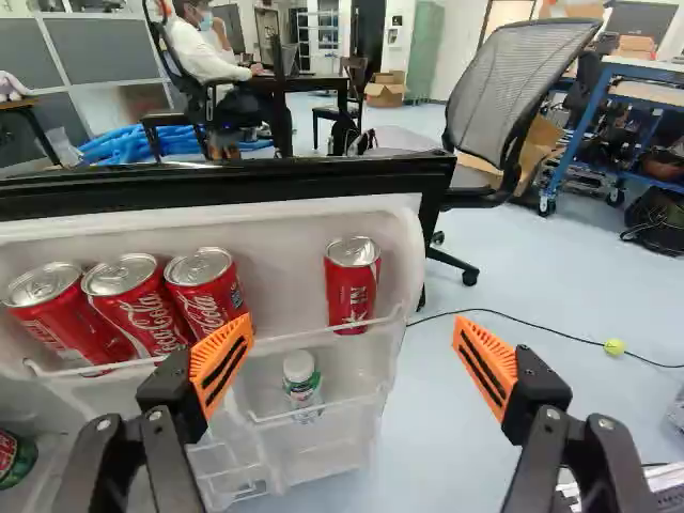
(1) From where this photo was taken, how far away is the point at [94, 126]?
Solution: The point at [94, 126] sits about 2475 millimetres away.
(2) Give the depth of the point at [224, 189] relative to the camera.
Solution: It's roughly 220 millimetres from the lens.
(3) Tell which is farther away: the point at [231, 389] or the point at [534, 409].
Solution: My answer is the point at [231, 389].
(4) From this vantage point, how far off is the point at [496, 80]?
Solution: Its depth is about 977 millimetres.
(5) What's the depth to the point at [429, 335]?
Solution: The point at [429, 335] sits about 1077 millimetres away.
